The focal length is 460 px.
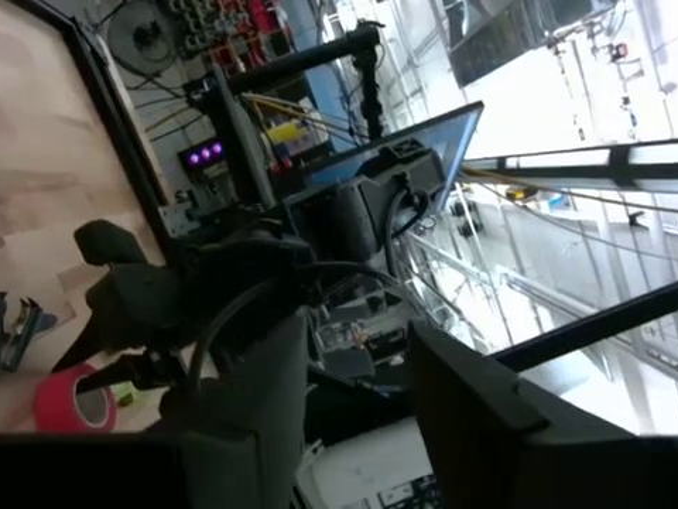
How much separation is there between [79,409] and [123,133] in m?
0.48

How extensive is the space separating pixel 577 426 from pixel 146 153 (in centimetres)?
78.5

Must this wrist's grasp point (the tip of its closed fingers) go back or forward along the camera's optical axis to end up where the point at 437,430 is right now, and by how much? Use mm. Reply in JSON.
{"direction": "back", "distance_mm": 24}

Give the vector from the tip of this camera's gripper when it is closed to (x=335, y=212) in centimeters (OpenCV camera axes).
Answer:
(-0.7, -4.9, 20.9)

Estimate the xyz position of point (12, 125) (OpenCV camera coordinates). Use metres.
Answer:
(-0.315, -0.125, 0.423)

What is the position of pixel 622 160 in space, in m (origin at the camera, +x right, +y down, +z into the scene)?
(1.399, -0.465, 2.329)

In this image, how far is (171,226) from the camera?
2.319 feet

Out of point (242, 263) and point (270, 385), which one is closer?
point (270, 385)

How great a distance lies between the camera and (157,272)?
0.998ft

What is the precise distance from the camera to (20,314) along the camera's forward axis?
0.33 metres

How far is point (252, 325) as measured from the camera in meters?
0.27

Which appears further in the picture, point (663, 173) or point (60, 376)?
point (663, 173)

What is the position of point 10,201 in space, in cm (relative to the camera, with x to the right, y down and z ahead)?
(-28.2, -4.6, 37.7)

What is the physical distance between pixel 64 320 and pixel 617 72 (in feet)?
9.19

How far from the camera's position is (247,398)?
67 mm

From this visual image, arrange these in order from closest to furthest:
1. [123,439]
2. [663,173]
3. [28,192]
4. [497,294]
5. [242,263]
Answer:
1. [123,439]
2. [242,263]
3. [28,192]
4. [663,173]
5. [497,294]

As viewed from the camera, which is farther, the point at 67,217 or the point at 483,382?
the point at 67,217

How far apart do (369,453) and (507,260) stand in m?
2.29

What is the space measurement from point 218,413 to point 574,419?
4.8cm

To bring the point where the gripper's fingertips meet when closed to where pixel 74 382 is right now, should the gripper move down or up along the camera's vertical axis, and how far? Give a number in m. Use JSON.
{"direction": "down", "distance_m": 0.074}

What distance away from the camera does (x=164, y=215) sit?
70.0 centimetres

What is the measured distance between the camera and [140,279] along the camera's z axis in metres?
0.29

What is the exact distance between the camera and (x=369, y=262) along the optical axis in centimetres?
33.3

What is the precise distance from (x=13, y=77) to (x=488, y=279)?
480.0cm

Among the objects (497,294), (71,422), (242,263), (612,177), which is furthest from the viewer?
(497,294)

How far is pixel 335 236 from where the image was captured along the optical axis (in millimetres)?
320

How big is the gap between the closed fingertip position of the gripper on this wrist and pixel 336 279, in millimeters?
174
